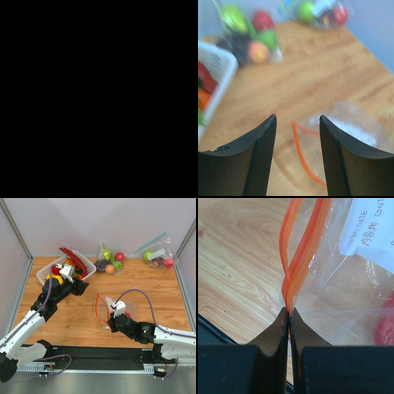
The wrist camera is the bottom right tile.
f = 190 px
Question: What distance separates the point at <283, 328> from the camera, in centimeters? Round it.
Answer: roughly 10 centimeters

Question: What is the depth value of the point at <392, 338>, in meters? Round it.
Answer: roughly 0.24 meters

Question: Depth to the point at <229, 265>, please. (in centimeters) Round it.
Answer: roughly 31 centimeters

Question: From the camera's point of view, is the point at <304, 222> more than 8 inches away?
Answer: yes

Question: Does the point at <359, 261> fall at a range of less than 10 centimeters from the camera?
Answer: no

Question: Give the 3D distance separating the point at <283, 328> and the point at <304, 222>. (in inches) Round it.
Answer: roughly 9 inches

